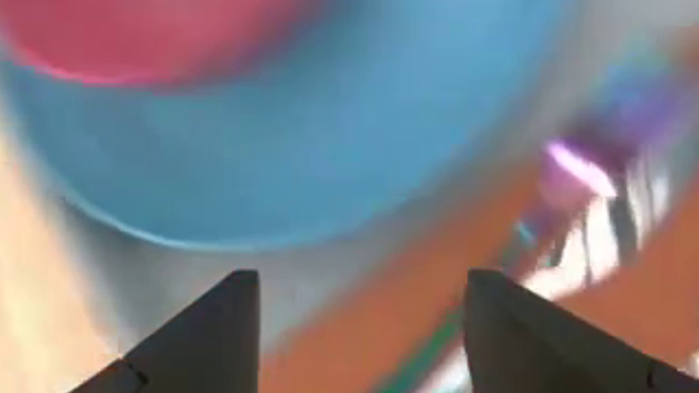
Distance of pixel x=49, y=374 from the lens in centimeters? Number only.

30

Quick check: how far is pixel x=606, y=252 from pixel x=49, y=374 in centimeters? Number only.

23

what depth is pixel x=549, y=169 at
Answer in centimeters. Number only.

25

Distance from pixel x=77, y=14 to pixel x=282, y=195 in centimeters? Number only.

10

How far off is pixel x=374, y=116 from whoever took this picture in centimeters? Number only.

26

